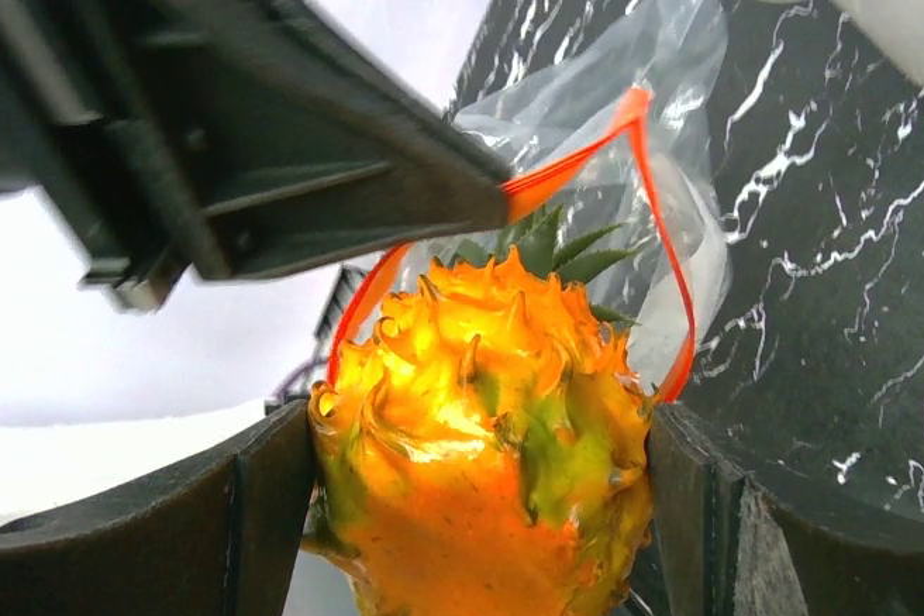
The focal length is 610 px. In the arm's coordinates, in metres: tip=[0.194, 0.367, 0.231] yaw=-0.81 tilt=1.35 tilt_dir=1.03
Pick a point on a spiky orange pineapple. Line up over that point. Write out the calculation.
Spiky orange pineapple: pixel (485, 451)
Where the gripper would land: (485, 414)
Offset right in the picture ≈ 0.022 m
Offset up in the picture ≈ -0.014 m
Picture right, in the arm's axes = (cos(yaw), sin(yaw)) = (cos(-0.81), sin(-0.81)) = (0.689, -0.724)
Picture up, in the arm's axes = (-sin(yaw), cos(yaw)) = (0.724, 0.689)
Move = offset right × picture right + offset up × picture up = 0.022 × (0.689, -0.724) + (-0.014) × (0.724, 0.689) = (0.005, -0.026) m
Target = tip + move = (0.194, 0.367) + (0.005, -0.026) = (0.199, 0.341) m
Distance to move = √(0.005² + (-0.026)²) = 0.026 m
Already lined up (within 0.02 m)? 0.026 ≥ 0.02, so no
